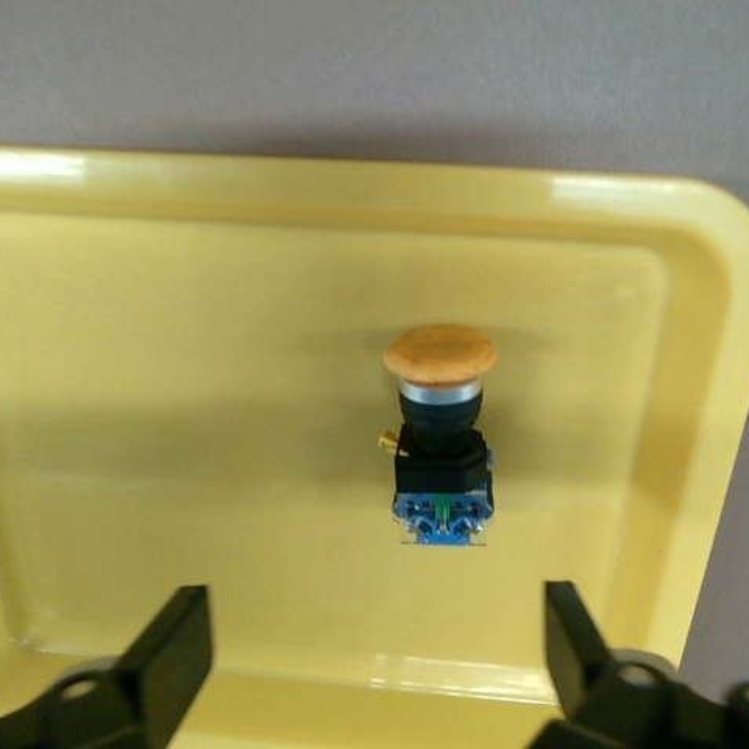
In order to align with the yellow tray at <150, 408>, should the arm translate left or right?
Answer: left
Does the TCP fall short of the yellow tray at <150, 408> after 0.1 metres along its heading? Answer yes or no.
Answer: No.
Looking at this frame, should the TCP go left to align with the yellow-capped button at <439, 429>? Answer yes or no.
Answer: No.
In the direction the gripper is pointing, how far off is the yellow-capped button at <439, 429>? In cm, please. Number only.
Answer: 5
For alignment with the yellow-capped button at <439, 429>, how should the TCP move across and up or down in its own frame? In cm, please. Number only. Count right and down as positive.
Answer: (2, -4)
